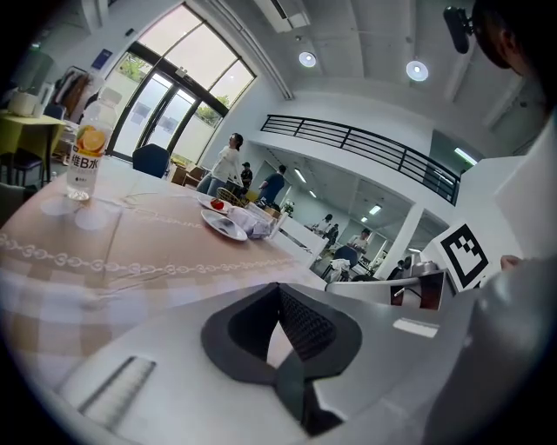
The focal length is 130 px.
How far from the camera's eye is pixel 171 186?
43.4cm

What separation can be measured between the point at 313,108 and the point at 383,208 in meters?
3.89

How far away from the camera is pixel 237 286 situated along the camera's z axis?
200 millimetres

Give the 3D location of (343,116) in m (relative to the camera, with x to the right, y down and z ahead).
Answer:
(1.805, -2.924, 2.904)

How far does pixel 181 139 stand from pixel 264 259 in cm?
427.9

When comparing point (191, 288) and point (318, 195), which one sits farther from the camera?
point (318, 195)

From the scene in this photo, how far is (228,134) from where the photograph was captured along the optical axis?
3.49 metres

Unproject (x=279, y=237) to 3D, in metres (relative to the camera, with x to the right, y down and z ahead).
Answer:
(0.006, 0.121, 0.880)

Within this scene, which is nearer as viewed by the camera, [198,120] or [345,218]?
[198,120]

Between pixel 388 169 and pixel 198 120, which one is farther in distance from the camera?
pixel 198 120

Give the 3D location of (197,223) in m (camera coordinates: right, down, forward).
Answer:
(-0.214, 0.010, 0.317)

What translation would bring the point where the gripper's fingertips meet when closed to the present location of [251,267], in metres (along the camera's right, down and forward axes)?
(-0.070, 0.052, 0.169)

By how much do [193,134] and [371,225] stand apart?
7.01 meters

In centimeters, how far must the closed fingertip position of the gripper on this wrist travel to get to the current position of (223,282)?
13.5

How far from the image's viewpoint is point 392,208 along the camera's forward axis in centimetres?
325.0

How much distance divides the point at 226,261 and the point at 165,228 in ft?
0.47

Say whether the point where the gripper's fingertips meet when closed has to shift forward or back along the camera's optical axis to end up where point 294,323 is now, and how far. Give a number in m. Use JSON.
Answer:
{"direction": "back", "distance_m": 0.036}

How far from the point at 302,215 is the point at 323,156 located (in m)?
3.09

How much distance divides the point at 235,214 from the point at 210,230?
15.5 centimetres

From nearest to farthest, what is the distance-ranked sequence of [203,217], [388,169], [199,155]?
[203,217] < [388,169] < [199,155]

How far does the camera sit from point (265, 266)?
0.31 m

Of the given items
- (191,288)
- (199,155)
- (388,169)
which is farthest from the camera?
(199,155)

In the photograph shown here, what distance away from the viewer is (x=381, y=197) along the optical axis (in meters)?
3.21

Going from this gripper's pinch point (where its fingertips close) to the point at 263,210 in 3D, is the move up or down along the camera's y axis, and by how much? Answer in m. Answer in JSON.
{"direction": "up", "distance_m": 0.184}

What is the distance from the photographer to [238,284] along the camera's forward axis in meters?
0.20

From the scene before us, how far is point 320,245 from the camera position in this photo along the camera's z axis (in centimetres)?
73.7

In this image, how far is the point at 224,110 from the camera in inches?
124.63
